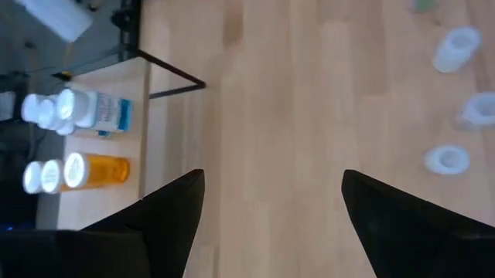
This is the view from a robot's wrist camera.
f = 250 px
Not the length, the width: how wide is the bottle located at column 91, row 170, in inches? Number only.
1.7
